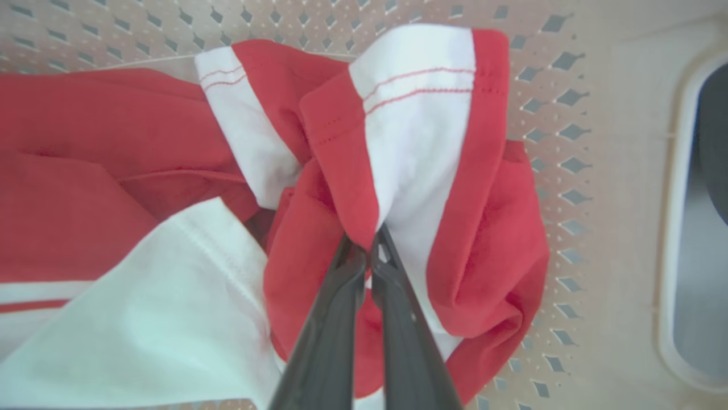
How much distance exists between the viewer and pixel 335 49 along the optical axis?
153 mm

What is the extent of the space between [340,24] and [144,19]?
0.296 feet

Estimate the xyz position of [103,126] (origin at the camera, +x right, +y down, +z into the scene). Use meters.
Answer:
(-0.117, -0.040, 0.117)

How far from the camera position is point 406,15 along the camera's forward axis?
130 millimetres

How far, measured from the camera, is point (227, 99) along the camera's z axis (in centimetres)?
11.6

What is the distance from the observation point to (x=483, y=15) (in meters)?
0.110

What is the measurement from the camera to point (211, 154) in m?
0.125

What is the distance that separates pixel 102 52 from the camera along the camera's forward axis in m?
0.124

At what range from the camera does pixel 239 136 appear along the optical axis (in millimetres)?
116

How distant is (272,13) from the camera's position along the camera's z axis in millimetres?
132

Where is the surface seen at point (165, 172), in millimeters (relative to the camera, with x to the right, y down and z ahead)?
(-90, -20, 121)

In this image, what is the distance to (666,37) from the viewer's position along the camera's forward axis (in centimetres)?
7.5

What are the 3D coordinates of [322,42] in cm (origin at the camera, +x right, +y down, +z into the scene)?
(-2.3, -9.5, 14.9)
